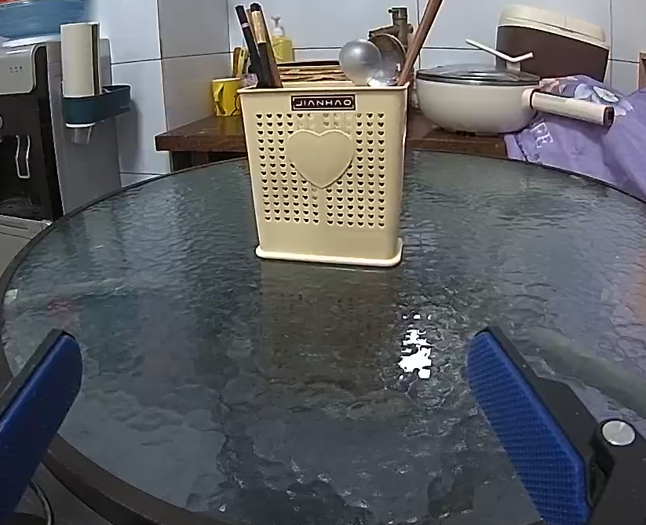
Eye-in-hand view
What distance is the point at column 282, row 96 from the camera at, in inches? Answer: Maybe 15.1 inches.
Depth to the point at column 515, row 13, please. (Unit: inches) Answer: Close to 40.1 inches.
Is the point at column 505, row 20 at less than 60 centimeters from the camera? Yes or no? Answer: No
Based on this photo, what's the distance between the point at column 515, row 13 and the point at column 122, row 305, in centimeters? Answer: It comes to 111.8 centimeters.
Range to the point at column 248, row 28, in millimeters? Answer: Somewhere near 418 millimeters.
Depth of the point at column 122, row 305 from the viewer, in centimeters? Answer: The point at column 122, row 305 sits about 37.6 centimeters away.
